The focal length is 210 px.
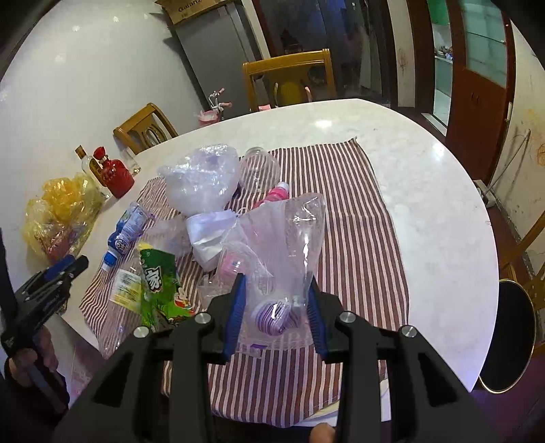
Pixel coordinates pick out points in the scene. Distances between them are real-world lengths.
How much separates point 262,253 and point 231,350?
0.213 feet

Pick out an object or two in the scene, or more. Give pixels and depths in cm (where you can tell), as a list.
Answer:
- round stool (511, 334)
- striped cloth (357, 238): 26.3 cm
- purple cap (275, 314): 10.5 cm

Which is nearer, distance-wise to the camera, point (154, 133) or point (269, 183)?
point (269, 183)

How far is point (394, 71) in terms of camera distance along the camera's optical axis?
1714mm

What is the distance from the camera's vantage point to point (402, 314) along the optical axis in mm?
185

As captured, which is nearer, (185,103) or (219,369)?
(219,369)

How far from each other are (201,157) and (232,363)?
0.272 metres

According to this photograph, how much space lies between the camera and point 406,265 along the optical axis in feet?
0.724

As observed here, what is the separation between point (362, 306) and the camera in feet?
0.674

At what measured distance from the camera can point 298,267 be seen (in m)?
0.115

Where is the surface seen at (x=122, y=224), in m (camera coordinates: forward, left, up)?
(0.355, 0.325, 0.001)

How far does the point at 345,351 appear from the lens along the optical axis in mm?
61

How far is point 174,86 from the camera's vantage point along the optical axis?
127.3cm

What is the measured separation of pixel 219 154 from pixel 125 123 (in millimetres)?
1062

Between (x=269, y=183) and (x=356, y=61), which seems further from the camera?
(x=356, y=61)

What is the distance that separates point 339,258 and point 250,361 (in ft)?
0.538

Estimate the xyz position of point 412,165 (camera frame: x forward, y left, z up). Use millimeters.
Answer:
(329, -265, 115)

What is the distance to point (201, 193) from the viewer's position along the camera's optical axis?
26.4 cm
